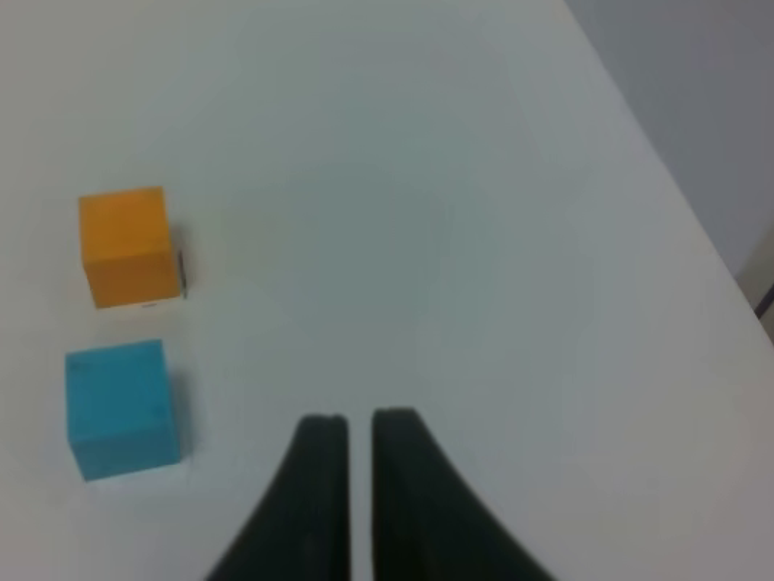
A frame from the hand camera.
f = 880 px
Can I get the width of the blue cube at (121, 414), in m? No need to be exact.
That'd be about 0.04 m.
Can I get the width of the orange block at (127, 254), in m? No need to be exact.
That'd be about 0.04 m.
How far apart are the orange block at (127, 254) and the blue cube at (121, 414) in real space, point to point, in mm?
roughly 81 mm
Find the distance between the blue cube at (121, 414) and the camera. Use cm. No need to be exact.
36 cm from the camera.
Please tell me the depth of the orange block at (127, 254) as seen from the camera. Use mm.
I'd say 410 mm.
